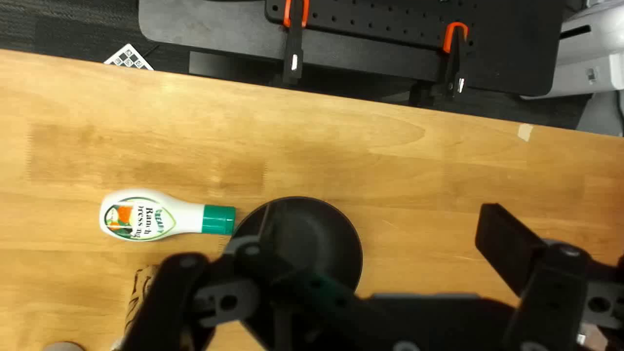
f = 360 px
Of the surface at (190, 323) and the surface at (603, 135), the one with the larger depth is the surface at (603, 135).
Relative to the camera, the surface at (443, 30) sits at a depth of 20 inches.
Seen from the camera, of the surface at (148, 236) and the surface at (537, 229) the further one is the surface at (537, 229).
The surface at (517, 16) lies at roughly 21 inches from the camera.
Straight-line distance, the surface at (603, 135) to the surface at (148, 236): 28 inches.
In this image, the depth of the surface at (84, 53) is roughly 42 inches.
